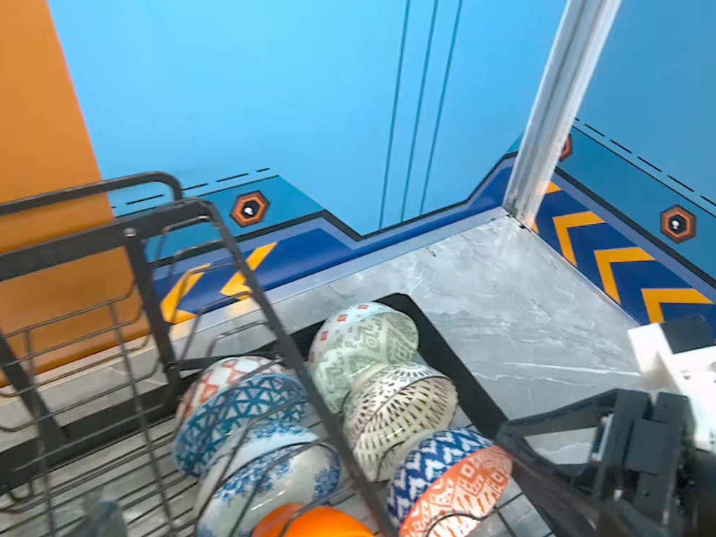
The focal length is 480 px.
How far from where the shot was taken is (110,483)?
0.437 meters

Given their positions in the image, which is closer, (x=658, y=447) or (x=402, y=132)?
(x=658, y=447)

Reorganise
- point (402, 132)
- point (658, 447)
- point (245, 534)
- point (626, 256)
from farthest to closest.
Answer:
1. point (626, 256)
2. point (402, 132)
3. point (245, 534)
4. point (658, 447)

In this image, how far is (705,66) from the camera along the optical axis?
527 mm

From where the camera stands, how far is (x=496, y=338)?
0.589m

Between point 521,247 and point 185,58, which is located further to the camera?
point 521,247

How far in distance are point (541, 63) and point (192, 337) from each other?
0.570 metres

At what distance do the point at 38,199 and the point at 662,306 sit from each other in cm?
73.5

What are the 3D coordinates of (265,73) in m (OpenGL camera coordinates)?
(-0.089, 0.177, -0.460)

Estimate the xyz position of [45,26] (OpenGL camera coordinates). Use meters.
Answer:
(-0.229, 0.166, -0.351)

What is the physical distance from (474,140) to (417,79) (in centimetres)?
15.9

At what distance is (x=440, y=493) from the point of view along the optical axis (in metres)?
0.362

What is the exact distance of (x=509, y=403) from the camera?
530 mm

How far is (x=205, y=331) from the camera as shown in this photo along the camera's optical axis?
578 millimetres

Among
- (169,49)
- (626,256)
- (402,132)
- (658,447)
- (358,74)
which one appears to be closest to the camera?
(658,447)

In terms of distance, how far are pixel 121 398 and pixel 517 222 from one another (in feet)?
1.921

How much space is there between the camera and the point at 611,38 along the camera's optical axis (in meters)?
0.608

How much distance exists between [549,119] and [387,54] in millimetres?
306

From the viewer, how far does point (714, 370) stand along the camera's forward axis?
0.273 m

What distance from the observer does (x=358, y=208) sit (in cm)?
64.1

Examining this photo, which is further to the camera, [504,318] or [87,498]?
[504,318]

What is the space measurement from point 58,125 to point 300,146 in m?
0.229

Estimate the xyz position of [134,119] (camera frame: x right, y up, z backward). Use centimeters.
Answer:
(-19.8, 12.4, -42.5)
